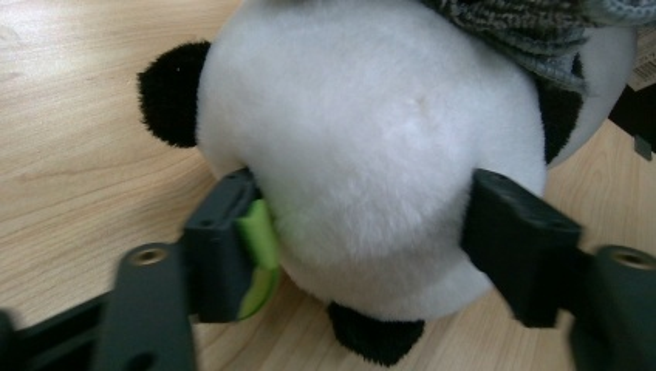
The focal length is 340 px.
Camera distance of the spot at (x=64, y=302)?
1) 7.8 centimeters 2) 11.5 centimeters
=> 2
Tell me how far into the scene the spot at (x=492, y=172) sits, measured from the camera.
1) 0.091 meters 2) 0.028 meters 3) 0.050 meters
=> 1
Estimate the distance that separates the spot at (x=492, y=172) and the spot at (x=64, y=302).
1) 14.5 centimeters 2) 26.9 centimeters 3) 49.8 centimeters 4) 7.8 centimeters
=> 1
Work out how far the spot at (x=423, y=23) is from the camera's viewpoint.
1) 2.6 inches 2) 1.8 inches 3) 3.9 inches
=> 3
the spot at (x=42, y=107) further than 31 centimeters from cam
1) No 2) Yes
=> 1
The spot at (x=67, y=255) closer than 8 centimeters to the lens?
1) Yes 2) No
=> 2
